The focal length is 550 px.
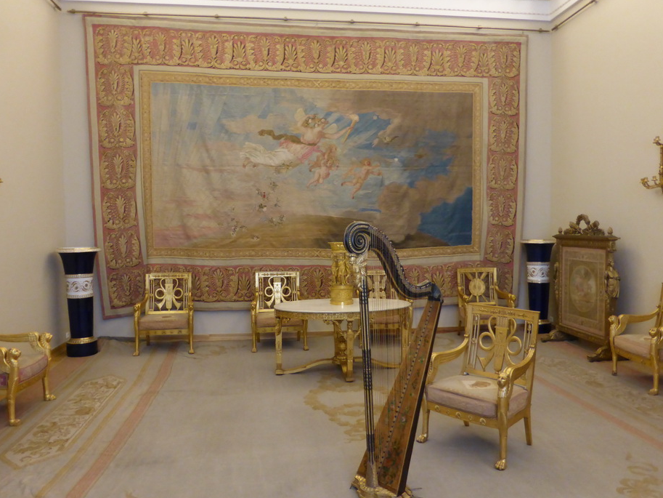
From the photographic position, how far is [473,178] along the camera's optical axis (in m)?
7.47

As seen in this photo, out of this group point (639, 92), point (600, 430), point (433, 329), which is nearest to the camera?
point (433, 329)

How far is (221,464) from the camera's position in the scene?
3468 millimetres

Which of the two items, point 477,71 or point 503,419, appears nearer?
point 503,419

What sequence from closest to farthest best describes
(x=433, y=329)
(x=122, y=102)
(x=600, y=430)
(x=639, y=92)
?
(x=433, y=329), (x=600, y=430), (x=639, y=92), (x=122, y=102)

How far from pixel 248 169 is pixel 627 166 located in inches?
177

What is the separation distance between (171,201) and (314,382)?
124 inches

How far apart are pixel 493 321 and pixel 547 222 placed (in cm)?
186

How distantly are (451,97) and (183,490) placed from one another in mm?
5994

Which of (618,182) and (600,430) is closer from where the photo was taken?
(600,430)

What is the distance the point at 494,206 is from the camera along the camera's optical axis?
7.51 metres

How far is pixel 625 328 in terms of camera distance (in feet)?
20.0

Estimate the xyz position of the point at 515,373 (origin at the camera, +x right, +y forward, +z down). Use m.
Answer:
(1.13, 3.34, 0.76)

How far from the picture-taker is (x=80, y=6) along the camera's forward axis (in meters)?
6.91

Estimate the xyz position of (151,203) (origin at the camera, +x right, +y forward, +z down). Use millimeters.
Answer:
(-2268, 6994, -567)

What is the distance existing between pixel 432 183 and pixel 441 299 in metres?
4.76

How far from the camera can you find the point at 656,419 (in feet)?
13.5

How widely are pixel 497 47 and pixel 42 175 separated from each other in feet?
19.5

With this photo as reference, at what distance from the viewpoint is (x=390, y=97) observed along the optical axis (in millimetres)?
7292

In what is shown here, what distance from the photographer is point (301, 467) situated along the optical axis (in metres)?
3.40

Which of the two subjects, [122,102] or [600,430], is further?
[122,102]

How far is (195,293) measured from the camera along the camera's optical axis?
7.10m

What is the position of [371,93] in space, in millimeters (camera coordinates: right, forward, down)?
(530, 7265, -2055)
